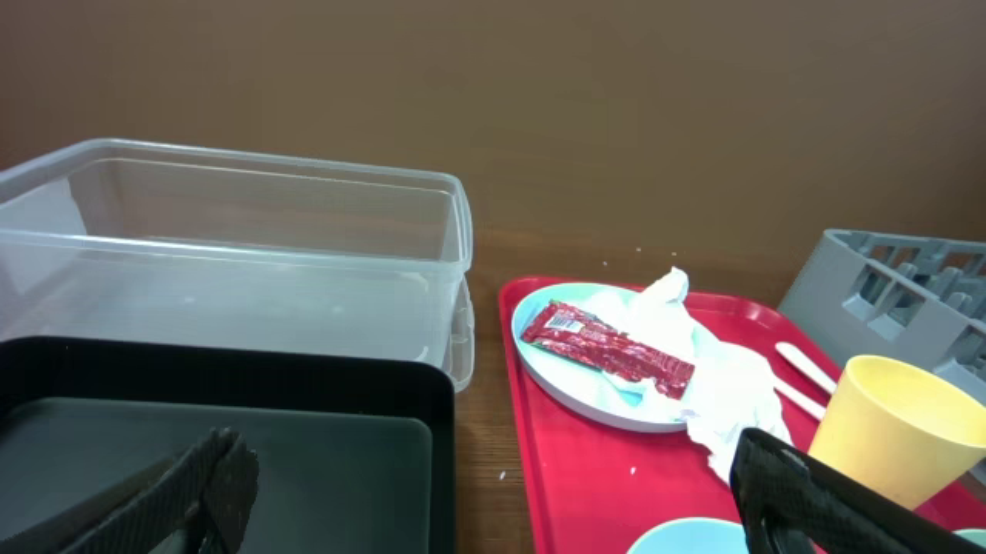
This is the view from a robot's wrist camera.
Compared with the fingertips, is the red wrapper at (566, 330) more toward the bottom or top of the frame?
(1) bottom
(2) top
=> 2
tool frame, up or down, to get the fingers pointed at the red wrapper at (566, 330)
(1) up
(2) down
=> 2
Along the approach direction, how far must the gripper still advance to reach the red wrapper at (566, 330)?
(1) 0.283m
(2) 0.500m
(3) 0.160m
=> 1
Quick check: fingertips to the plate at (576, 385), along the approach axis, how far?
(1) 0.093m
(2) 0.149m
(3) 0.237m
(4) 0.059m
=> 3
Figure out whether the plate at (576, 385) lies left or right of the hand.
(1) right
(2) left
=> 1
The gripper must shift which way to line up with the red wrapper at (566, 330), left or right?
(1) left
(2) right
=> 2
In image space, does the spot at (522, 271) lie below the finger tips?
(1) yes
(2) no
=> 2
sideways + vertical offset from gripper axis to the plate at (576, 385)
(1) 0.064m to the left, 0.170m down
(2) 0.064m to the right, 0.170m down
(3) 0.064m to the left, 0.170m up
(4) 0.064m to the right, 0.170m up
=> 2
